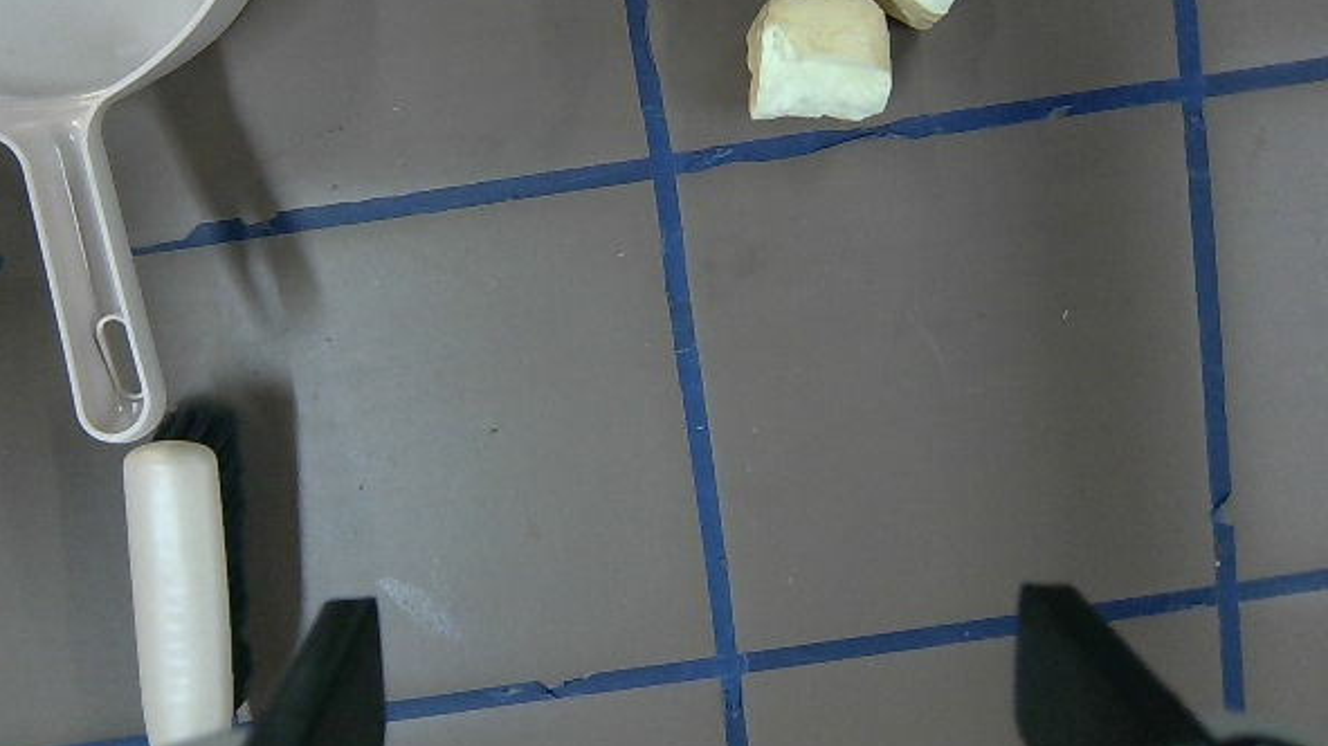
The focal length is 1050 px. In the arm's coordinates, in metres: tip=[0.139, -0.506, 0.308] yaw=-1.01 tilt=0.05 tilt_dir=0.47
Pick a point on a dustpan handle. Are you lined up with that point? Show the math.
Dustpan handle: at (117, 383)
Spot straight below the gripper: (639, 326)
Gap right in the picture ≈ -0.199 m
Gap up in the picture ≈ -0.007 m
Picture right, in the arm's axes = (cos(yaw), sin(yaw)) = (cos(-1.01), sin(-1.01)) = (0.532, -0.847)
Picture up, in the arm's axes = (-sin(yaw), cos(yaw)) = (0.847, 0.532)
Move = gap right · picture right + gap up · picture up = -0.199 · (0.532, -0.847) + (-0.007) · (0.847, 0.532) = (-0.112, 0.165) m
Goal = tip + move = (0.139, -0.506) + (-0.112, 0.165) = (0.027, -0.341) m
Distance to move = √((-0.112)² + 0.165²) = 0.199 m
Lined up (within 0.02 m)? 0.199 ≥ 0.02, so no
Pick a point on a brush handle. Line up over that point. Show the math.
Brush handle: at (171, 475)
Spot straight below the gripper: (639, 326)
Gap right in the picture ≈ -0.192 m
Gap up in the picture ≈ -0.050 m
Picture right, in the arm's axes = (cos(yaw), sin(yaw)) = (cos(-1.01), sin(-1.01)) = (0.532, -0.847)
Picture up, in the arm's axes = (-sin(yaw), cos(yaw)) = (0.847, 0.532)
Move = gap right · picture right + gap up · picture up = -0.192 · (0.532, -0.847) + (-0.050) · (0.847, 0.532) = (-0.144, 0.136) m
Goal = tip + move = (0.139, -0.506) + (-0.144, 0.136) = (-0.005, -0.370) m
Distance to move = √((-0.144)² + 0.136²) = 0.198 m
Lined up to begin with (within 0.02 m)? 0.198 ≥ 0.02, so no
